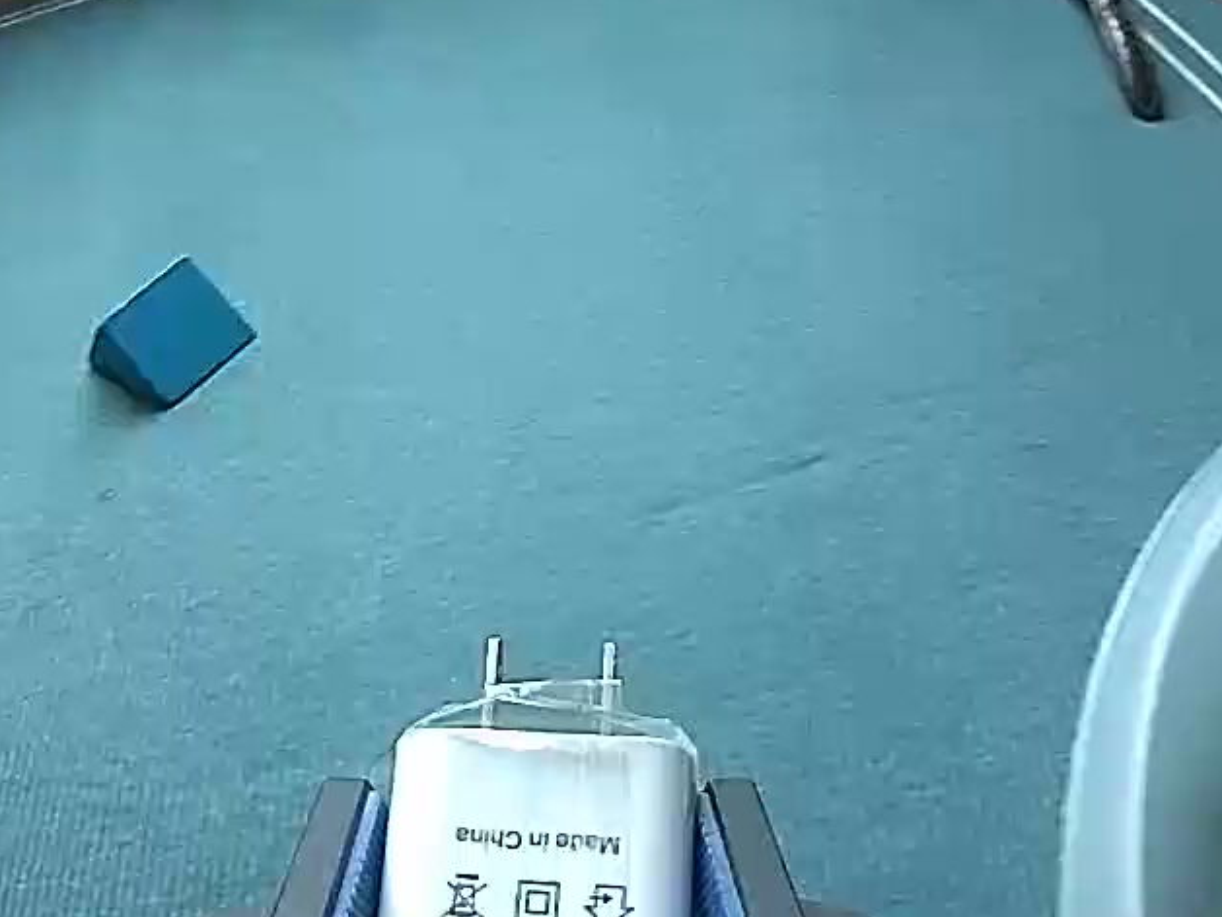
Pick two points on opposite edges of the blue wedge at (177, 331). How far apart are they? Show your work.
True size: about 3.5 cm
Opposite edges: (111, 386), (222, 294)
Size in pixels = sqrt((222 - 111)^2 + (386 - 294)^2) = 144 px
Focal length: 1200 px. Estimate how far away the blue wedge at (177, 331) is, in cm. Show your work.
Distance from the camera = focal length * true size / size in pixels = 1200 * 3.5 / 144 = 29.2 cm
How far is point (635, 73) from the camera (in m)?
0.352
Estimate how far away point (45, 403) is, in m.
0.284
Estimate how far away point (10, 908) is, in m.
0.187
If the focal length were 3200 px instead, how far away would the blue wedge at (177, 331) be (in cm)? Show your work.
Distance from the camera = focal length * true size / size in pixels = 3200 * 3.5 / 144 = 77.8 cm
